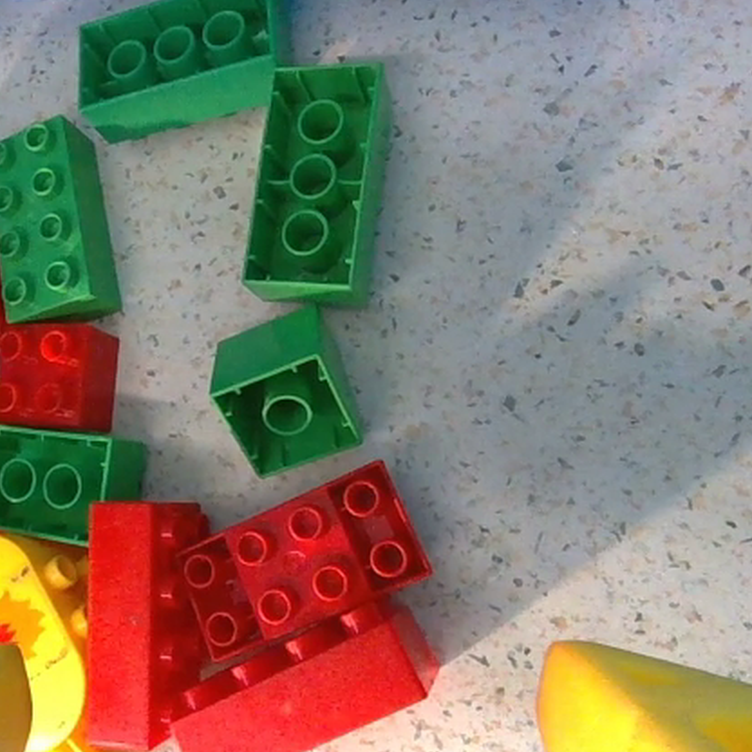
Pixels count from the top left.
Prompt: Distance the end effector must still advance to draw even with the red lego near (364, 664)? Tell me briefly.
Response: Around 0.05 meters to go.

Prompt: In the wrist-mounted camera's picture, how far above or below the tool's aim does the green lego near (49, 225) appear? Tell me briefly.
Response: Just 0.03 meters up.

Prompt: Sideways, where's the green lego near (49, 225) compared to the fingertips? Tell me briefly.
Response: Estimate: 0.07 meters left.

Prompt: The small green plastic brick near (279, 387): how far in front of the fingers, along the direction the hand points? Tell me briefly.
Response: 0.11 meters.

Prompt: How far ahead of the fingertips is the green lego near (49, 225), measured along the gripper's pointing direction? Tell me briefly.
Response: Approx. 0.16 meters.

Prompt: Say whether the red lego near (364, 664) is left of the gripper.
Response: Nope

